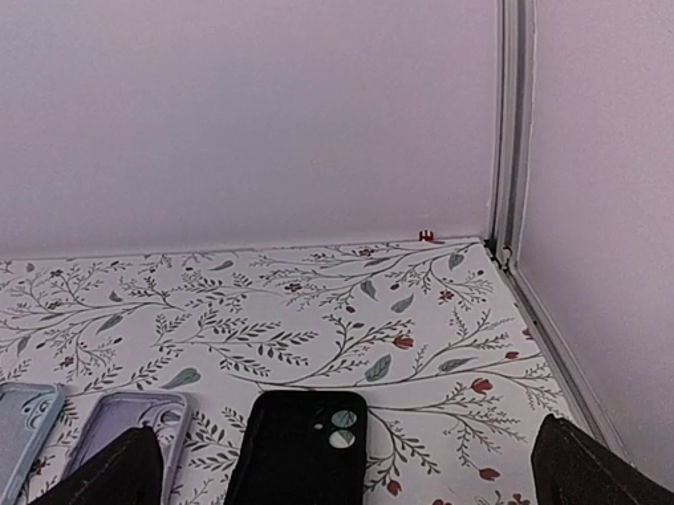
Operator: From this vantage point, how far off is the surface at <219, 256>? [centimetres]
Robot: 48.4 cm.
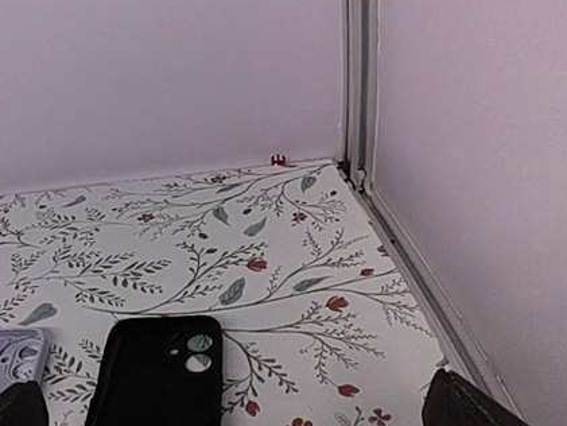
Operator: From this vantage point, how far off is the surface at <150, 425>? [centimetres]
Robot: 23.2 cm.
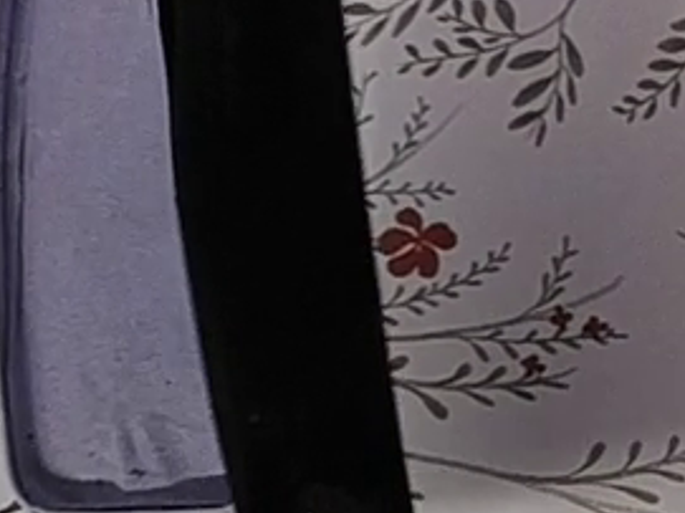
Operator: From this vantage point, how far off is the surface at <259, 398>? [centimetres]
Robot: 4.8 cm.
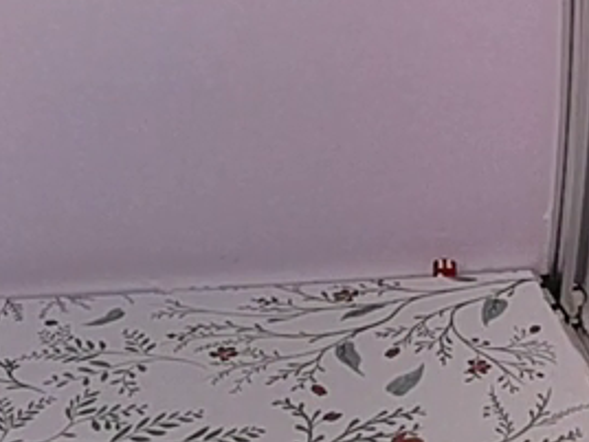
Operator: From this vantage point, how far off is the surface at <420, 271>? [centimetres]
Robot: 51.5 cm.
